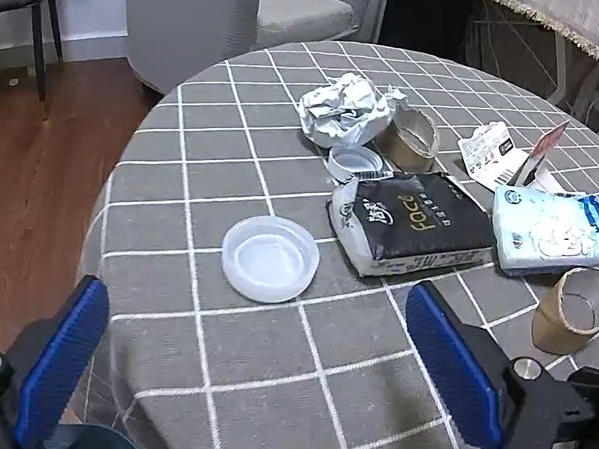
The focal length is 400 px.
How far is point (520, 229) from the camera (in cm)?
17.5
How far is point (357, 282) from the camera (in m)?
0.168
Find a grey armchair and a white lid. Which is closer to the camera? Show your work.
Grey armchair: pixel (197, 5), depth ≈ 87.8 cm
White lid: pixel (270, 259), depth ≈ 16.8 cm
Comparison: 16.8 < 87.8
Closer: white lid
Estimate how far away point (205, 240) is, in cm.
17.8
